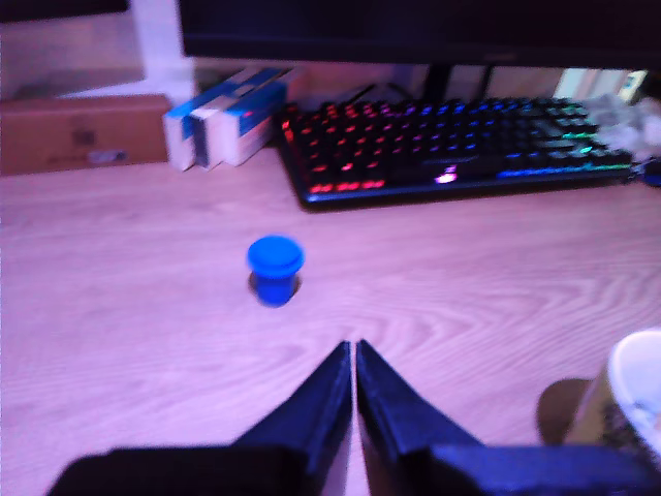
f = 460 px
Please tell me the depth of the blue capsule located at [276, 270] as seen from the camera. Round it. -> 29 centimeters
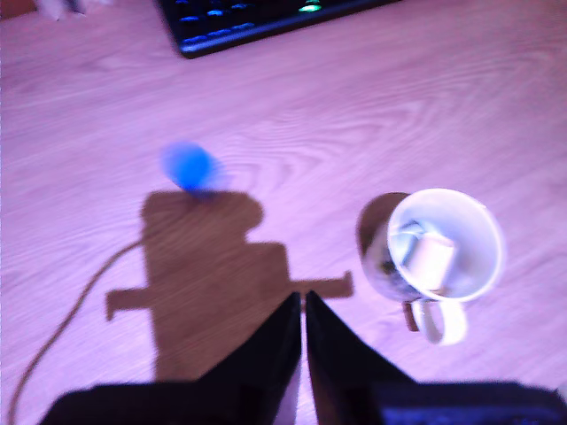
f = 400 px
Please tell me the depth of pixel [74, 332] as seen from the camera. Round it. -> 30 centimeters
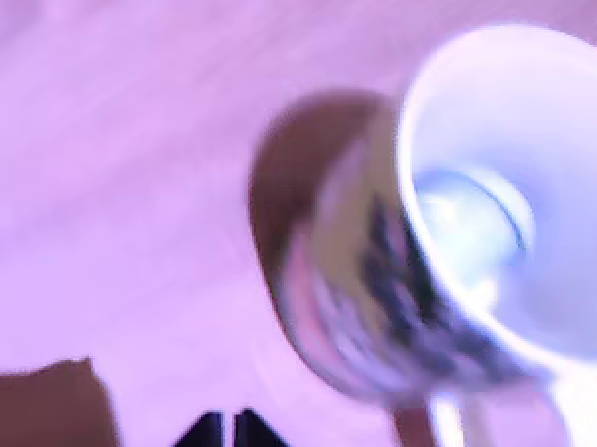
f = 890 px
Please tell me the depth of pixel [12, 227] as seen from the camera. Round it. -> 22 centimeters
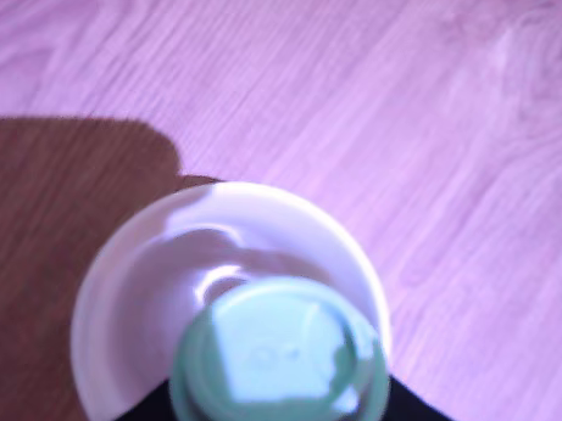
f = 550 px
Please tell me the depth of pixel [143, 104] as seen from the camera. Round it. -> 23 centimeters
